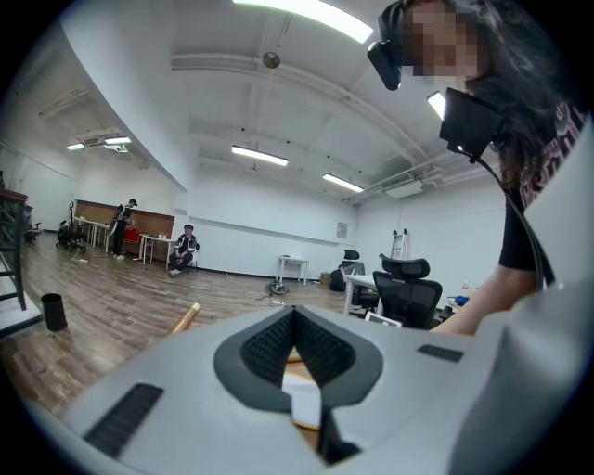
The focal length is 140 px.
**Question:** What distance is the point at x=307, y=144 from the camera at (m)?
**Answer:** Maybe 2.947 m.

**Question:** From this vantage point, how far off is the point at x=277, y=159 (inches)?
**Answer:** 107.2 in from the camera.

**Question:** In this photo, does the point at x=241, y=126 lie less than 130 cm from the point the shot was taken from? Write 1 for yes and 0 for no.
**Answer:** 0

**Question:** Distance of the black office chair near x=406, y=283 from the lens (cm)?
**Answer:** About 72.7 cm from the camera.

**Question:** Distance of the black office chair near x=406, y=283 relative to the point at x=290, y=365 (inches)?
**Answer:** Straight line: 32.4 in.

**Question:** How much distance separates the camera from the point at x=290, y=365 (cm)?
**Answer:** It's 31.9 cm away.

